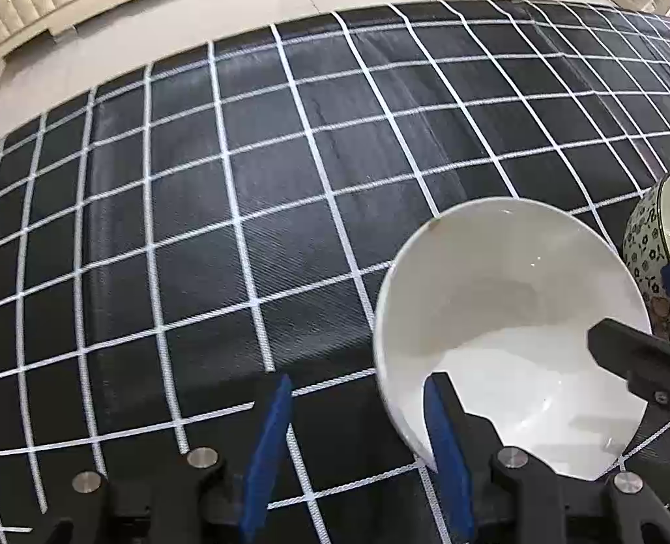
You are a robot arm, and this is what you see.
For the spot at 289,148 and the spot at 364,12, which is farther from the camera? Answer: The spot at 364,12 is more distant.
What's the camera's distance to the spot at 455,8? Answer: Depth: 279 millimeters.
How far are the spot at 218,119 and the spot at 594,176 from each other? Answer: ~242 millimeters
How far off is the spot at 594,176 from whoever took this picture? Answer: 212 millimeters.
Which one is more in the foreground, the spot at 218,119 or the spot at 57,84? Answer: The spot at 218,119, I think.
